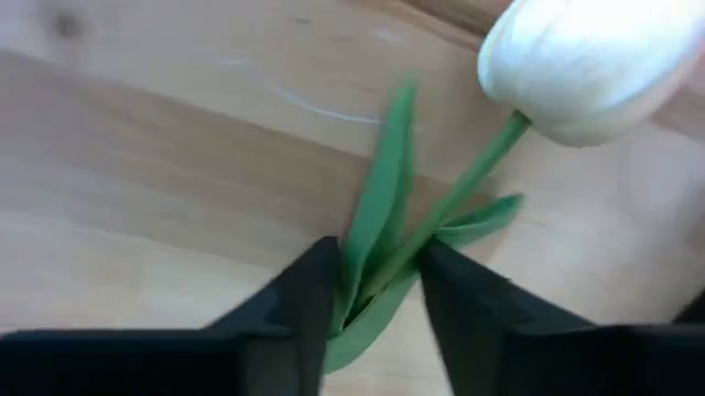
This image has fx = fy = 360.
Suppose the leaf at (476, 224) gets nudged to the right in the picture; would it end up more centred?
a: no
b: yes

a

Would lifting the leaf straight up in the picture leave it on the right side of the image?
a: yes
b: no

a

